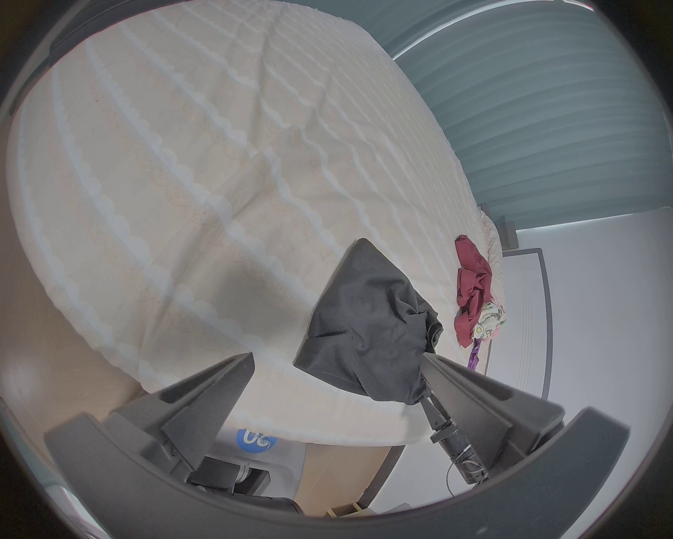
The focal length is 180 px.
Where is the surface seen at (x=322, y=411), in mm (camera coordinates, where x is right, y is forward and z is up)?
(-18, 196, -181)

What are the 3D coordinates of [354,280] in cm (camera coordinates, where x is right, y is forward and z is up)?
(2.2, 21.6, -1.3)

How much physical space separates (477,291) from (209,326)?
72.5 cm

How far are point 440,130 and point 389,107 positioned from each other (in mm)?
649

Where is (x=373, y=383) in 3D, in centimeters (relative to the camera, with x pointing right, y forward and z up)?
(5.4, 23.4, -16.5)

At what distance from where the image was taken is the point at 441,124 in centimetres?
100.6

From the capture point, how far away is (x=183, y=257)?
0.418 ft

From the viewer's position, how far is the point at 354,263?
0.742 ft

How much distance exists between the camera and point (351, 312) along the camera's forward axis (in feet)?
0.68

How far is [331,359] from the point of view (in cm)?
18.9

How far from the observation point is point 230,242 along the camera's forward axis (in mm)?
155

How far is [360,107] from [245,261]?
0.41 m

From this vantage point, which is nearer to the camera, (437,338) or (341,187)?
(341,187)

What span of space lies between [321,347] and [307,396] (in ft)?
0.23

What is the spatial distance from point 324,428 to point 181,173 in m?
0.34

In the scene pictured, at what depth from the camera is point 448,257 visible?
506 mm

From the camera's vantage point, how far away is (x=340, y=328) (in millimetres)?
202

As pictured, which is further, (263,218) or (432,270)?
(432,270)

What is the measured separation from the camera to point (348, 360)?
0.657ft

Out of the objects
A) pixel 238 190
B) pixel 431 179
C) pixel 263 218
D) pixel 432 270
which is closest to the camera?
pixel 238 190

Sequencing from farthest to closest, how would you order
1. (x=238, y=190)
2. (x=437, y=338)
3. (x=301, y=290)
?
(x=437, y=338) → (x=301, y=290) → (x=238, y=190)

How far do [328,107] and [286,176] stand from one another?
191 millimetres

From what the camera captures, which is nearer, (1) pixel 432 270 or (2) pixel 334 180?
(2) pixel 334 180
